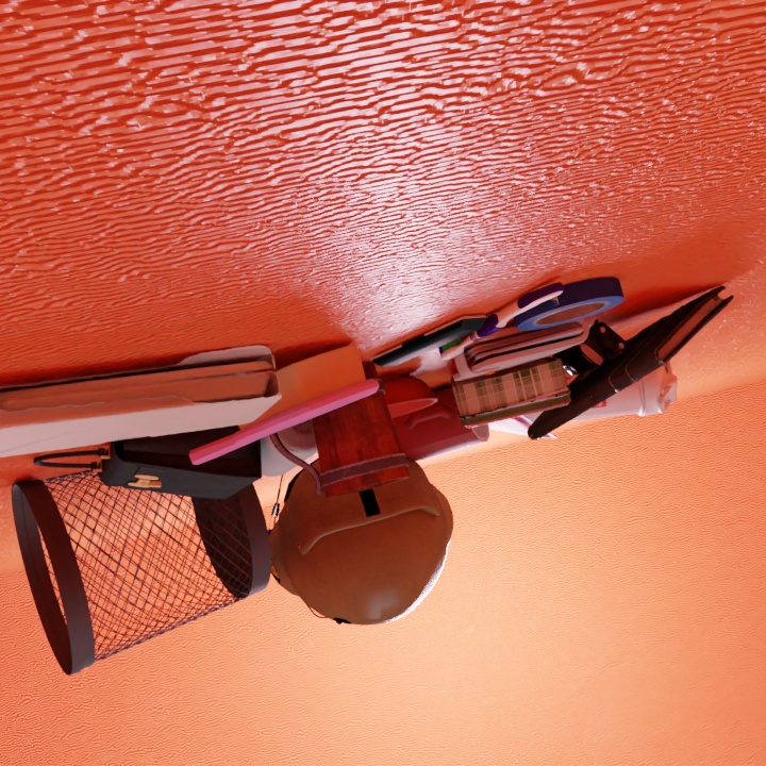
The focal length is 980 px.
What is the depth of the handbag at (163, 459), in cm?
97.9
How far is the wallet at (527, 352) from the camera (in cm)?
90.8
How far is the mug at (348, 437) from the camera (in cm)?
90.3
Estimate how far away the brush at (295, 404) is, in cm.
83.0
